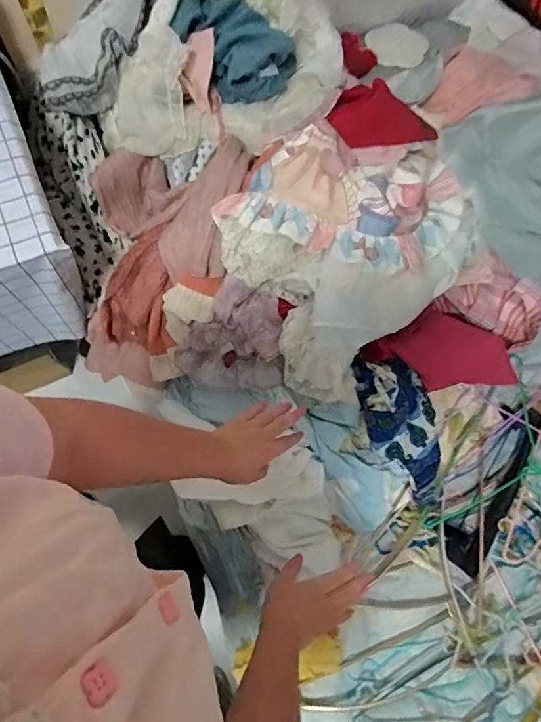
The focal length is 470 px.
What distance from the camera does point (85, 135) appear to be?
0.807m

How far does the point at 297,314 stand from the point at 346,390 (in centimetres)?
14.3

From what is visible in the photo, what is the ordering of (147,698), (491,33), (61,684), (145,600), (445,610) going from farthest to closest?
(491,33) → (445,610) → (145,600) → (147,698) → (61,684)

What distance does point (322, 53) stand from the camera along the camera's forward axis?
0.796 metres

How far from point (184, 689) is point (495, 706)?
0.758m

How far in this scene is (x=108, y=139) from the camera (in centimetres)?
78.4

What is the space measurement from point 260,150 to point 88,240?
0.351 m

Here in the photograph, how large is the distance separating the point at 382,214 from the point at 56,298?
0.539 meters

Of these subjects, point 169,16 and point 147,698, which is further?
point 169,16

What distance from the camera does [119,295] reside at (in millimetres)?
832

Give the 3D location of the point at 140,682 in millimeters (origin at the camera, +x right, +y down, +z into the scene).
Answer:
(-65, 161, 231)

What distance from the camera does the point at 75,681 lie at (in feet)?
0.670

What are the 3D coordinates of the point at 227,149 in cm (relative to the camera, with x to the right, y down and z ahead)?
(-7.1, -34.8, 76.6)

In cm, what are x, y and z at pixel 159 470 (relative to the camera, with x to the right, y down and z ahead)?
(-10.7, 10.5, 44.4)

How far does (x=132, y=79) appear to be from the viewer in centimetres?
73.2

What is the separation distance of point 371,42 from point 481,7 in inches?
10.82

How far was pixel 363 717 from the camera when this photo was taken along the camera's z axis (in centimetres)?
73.0

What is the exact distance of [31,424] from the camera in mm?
317

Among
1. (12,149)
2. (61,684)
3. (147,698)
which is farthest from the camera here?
(12,149)

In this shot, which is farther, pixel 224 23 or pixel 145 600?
pixel 224 23

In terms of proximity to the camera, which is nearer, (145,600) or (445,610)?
(145,600)

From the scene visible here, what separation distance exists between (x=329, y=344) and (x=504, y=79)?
0.791 meters

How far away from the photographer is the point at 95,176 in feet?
2.646
